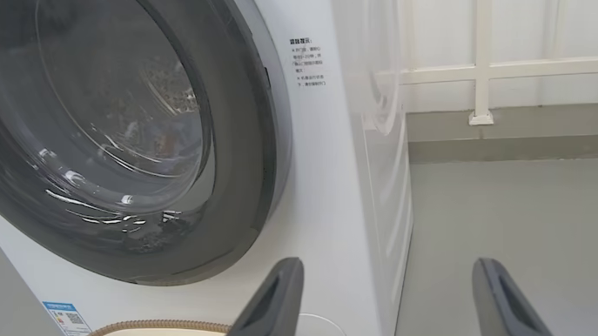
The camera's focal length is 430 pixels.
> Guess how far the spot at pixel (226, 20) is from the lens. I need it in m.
about 0.368m
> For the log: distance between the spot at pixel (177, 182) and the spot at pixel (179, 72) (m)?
about 0.146m
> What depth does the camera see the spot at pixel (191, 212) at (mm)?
about 519mm
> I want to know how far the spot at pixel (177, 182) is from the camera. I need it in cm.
about 57.3cm
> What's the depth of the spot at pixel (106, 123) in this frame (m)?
about 0.594m
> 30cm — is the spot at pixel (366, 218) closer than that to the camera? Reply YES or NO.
NO
